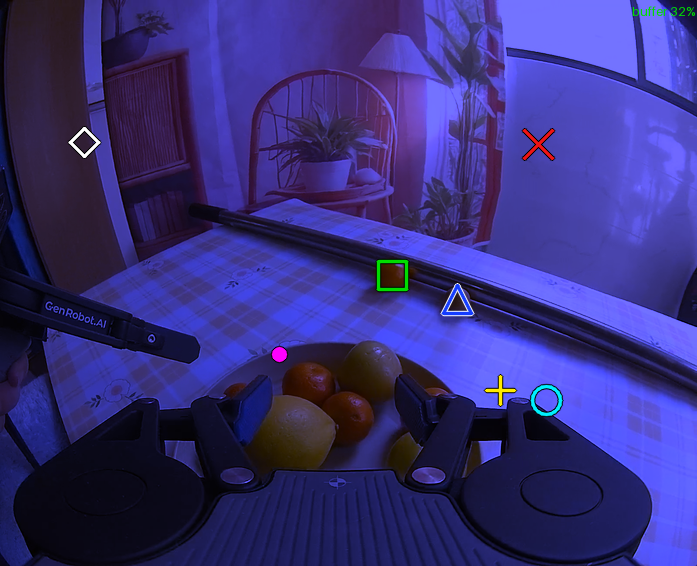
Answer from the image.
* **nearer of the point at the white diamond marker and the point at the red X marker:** the point at the white diamond marker
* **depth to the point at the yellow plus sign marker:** 24.0 centimetres
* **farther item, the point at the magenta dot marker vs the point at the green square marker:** the point at the green square marker
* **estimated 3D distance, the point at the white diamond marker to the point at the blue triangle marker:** 119.4 centimetres
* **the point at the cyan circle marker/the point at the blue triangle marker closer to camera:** the point at the cyan circle marker
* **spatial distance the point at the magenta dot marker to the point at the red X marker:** 129.5 centimetres
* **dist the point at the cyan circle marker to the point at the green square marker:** 20.9 centimetres
